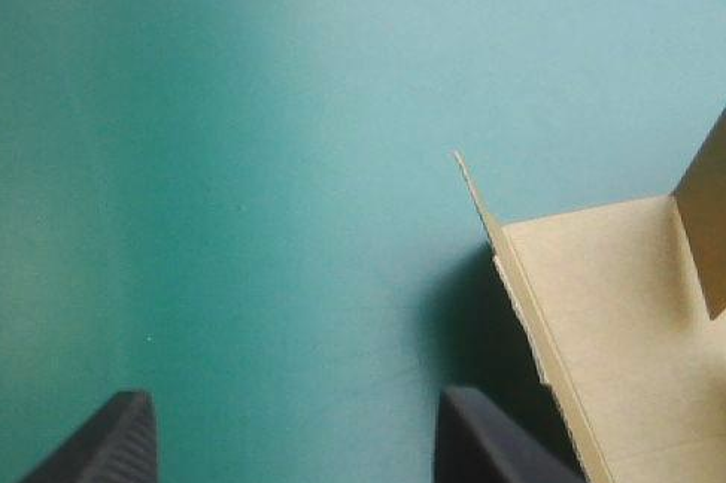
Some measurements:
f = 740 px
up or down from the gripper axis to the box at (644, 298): down
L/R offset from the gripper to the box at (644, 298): 18.4 centimetres right
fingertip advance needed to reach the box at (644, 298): 25.0 centimetres
